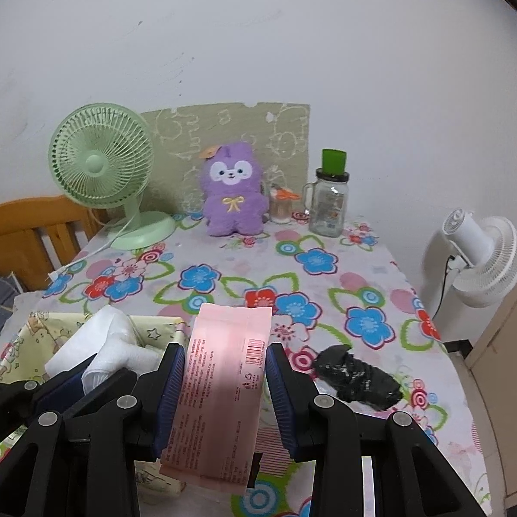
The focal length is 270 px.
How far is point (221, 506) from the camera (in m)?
0.182
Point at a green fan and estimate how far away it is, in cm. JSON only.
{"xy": [100, 154], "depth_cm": 39.2}
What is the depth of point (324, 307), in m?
0.382
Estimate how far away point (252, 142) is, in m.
0.573
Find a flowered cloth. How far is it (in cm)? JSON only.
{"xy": [328, 293], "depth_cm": 40.6}
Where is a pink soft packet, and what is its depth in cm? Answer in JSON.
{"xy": [210, 447], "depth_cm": 9.8}
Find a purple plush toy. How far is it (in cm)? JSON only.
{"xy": [230, 180], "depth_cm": 53.6}
